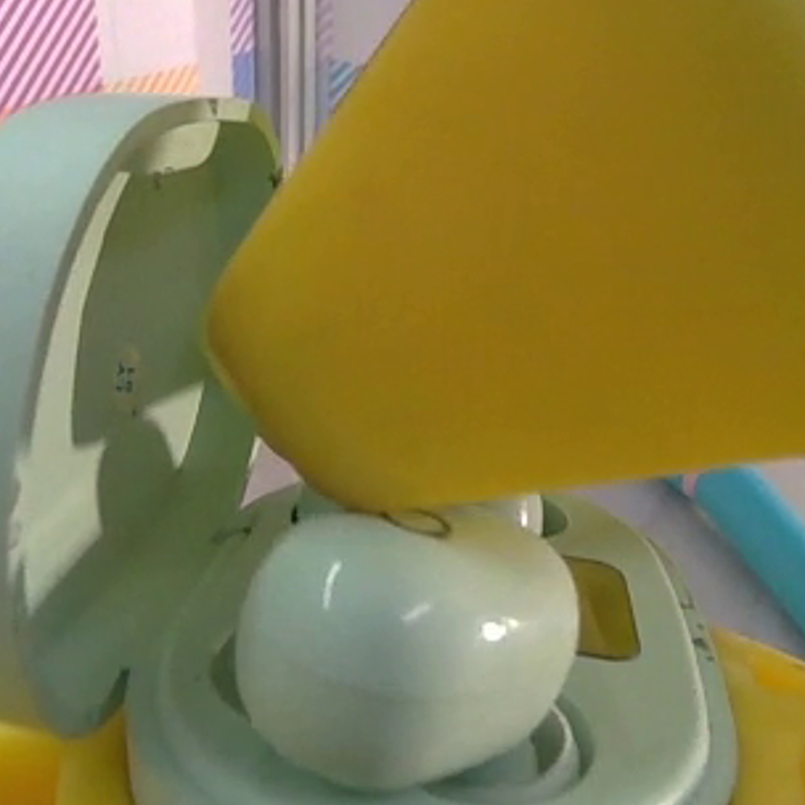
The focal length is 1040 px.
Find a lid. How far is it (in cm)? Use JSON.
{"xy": [80, 425], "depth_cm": 6.6}
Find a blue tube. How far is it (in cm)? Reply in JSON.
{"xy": [803, 575], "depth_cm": 46.7}
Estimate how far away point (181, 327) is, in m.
0.082
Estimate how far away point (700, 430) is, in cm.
4.5
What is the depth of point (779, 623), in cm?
47.5
